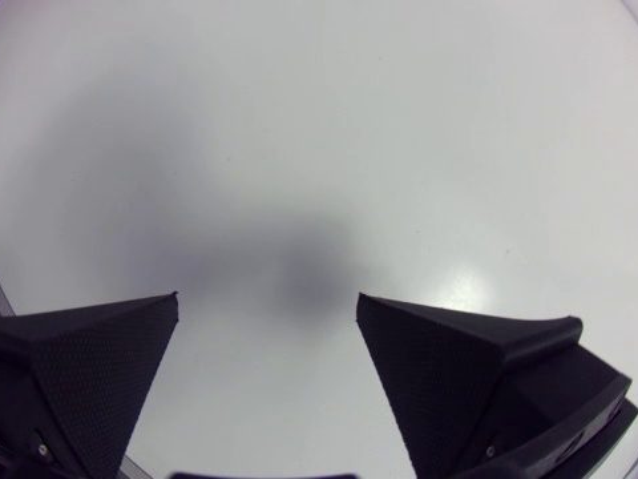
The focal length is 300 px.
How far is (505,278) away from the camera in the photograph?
0.149 metres

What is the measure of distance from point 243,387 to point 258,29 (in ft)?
0.678

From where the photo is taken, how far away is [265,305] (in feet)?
0.479

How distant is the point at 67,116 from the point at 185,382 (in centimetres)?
19.8

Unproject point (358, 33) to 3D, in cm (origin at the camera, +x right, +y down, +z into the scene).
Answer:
(2.8, -12.1, 14.9)

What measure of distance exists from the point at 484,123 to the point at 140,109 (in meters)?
0.206

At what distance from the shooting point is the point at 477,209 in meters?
0.149

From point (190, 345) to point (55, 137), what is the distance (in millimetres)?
175

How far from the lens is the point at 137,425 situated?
142mm

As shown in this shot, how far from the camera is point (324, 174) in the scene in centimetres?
14.8

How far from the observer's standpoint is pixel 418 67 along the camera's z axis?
0.492ft

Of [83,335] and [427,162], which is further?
[427,162]

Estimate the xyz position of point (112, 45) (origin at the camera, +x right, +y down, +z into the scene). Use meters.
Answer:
(-0.143, -0.140, 0.146)

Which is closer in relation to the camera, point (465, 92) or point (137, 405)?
point (137, 405)

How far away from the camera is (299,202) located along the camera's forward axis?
0.147 metres

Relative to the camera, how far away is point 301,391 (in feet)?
0.478

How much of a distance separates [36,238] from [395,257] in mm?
234

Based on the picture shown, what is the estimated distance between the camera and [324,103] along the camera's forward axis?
0.148 metres

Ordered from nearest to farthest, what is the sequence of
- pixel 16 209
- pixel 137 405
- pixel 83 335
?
pixel 83 335
pixel 137 405
pixel 16 209

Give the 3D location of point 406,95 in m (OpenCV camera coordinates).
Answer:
(0.051, -0.078, 0.149)

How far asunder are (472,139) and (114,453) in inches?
8.04

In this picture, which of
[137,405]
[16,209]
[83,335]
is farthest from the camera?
[16,209]

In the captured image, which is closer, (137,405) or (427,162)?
(137,405)
